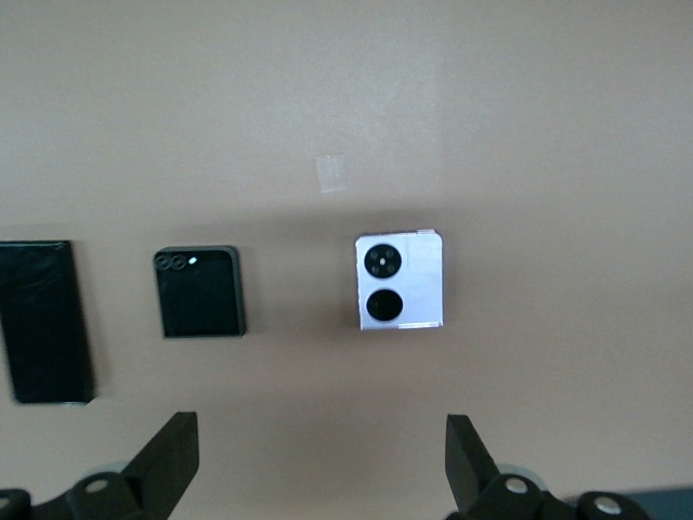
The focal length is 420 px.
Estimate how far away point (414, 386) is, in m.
0.407
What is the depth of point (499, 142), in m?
0.356
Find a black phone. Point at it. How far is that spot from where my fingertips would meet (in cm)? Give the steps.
Where the fingertips would meet: at (323, 423), depth ≈ 16.4 cm
Black phone: at (198, 278), depth ≈ 37.5 cm
Forward = object depth - fingertip depth = 37.5 - 16.4 = 21.1 cm
Right of the fingertips ≈ -12.5 cm
Down from the fingertips ≈ -5.0 cm
Distance = √(forward² + right² + down²) = √(21.1² + (-12.5)² + (-5.0)²) = 25.0 cm
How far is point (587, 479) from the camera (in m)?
0.429
